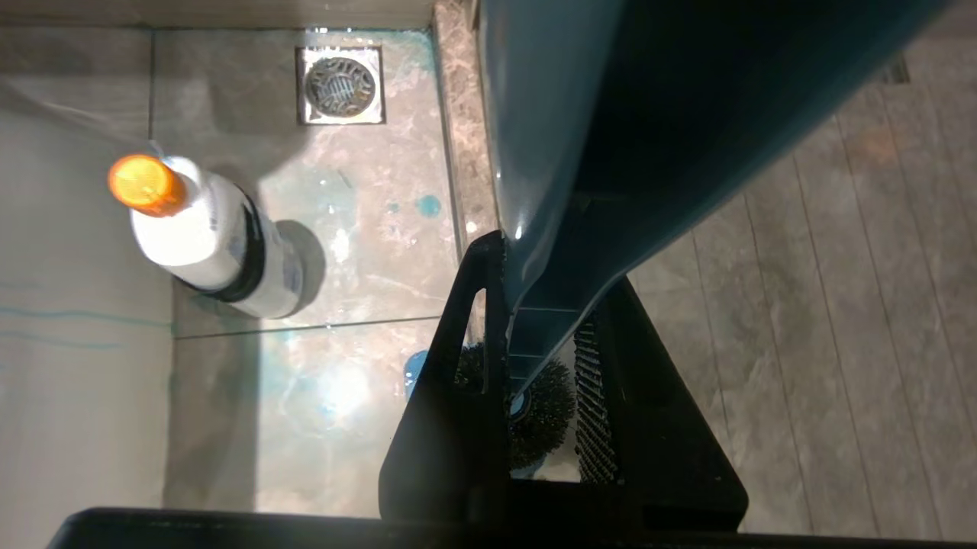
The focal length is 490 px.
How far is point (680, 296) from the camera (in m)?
0.58
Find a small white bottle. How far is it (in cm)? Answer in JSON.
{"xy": [208, 237], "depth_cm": 31.9}
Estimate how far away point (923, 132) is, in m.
0.68
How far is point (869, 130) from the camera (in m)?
0.67
